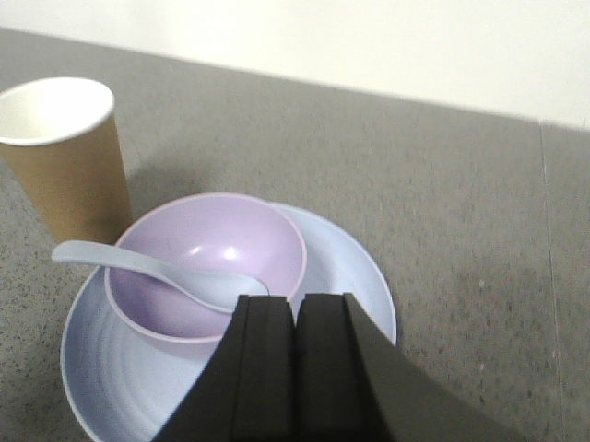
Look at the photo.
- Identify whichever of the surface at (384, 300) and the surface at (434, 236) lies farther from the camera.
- The surface at (434, 236)
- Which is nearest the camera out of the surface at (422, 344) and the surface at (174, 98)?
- The surface at (422, 344)
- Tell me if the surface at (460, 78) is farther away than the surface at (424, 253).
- Yep
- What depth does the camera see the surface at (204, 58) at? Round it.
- 28 inches
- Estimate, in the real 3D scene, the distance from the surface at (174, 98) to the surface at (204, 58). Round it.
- 5 inches
